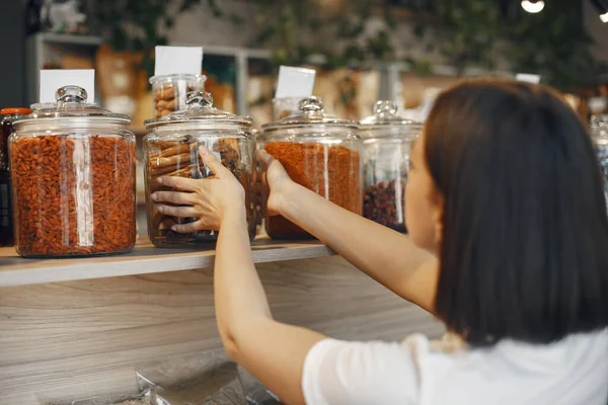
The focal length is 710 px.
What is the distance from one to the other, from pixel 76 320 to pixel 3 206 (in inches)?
9.2

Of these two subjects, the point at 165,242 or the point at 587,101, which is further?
the point at 587,101

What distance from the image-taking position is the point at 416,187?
981mm

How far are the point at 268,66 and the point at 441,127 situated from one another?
10.1 ft

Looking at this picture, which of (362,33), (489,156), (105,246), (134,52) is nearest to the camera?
(489,156)

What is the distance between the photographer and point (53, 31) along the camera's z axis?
321 centimetres

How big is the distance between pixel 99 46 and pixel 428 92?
5.79 ft

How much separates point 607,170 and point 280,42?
2.55m

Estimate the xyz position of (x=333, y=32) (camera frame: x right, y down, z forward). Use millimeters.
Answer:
(183, -1037, 4312)

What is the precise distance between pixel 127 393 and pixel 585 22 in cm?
483

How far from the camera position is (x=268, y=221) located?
1346 millimetres

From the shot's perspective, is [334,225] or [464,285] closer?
[464,285]

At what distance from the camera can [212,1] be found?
3.69m

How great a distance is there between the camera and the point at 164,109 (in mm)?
1326

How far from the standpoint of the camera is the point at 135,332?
1.32 metres

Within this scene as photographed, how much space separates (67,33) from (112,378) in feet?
7.78

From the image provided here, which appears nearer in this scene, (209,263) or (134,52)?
(209,263)

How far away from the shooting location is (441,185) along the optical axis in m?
0.90

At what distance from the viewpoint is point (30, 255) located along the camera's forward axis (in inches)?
40.8

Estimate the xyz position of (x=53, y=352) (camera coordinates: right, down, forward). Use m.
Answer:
(-0.43, 0.26, 1.22)

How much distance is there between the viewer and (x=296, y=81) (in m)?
1.54

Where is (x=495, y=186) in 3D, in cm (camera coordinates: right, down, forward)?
(23, -2, 84)

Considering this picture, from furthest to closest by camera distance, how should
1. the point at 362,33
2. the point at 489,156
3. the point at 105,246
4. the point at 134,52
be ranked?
the point at 362,33 > the point at 134,52 > the point at 105,246 > the point at 489,156
